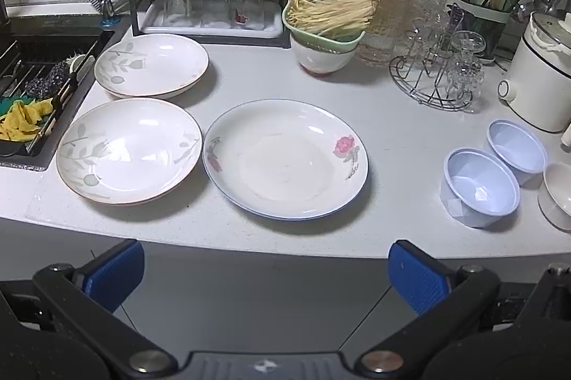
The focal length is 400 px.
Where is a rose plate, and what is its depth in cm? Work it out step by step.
Pixel: (284, 158)
Edges: (202, 151), (369, 168)
Size in the image = sqrt((369 - 202)**2 + (168 - 151)**2) = 168 px
True size ~ 20.2 cm
Distance = focal length * true size / size in the image = 400 * 20.2 / 168 = 48.1 cm
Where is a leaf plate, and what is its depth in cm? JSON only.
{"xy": [129, 150], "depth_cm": 50.6}
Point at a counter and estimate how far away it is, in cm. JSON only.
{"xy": [400, 136], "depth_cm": 57.6}
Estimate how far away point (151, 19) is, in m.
0.733
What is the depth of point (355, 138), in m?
0.509
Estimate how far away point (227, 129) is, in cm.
51.5
